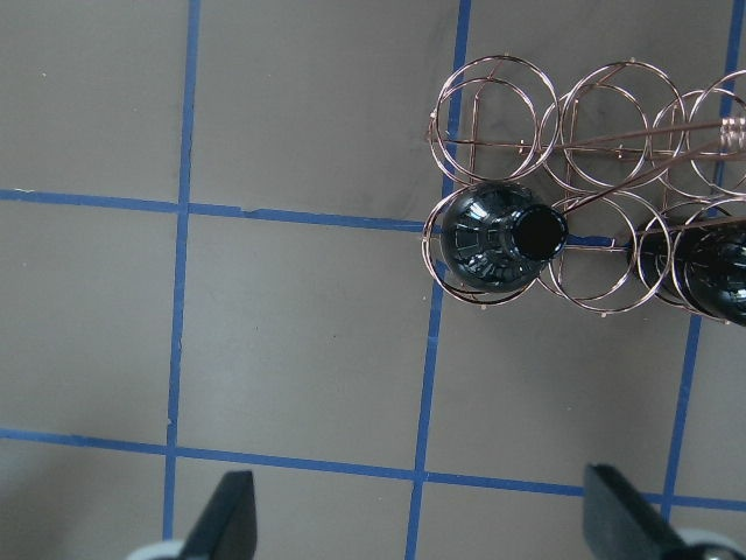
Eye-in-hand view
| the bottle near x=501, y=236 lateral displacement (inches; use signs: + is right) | 1.9 |
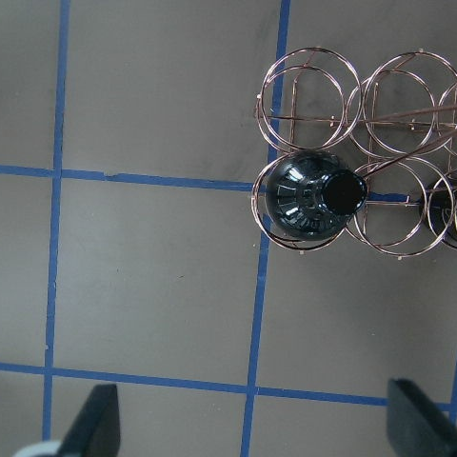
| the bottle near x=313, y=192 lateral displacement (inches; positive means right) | 1.7 |
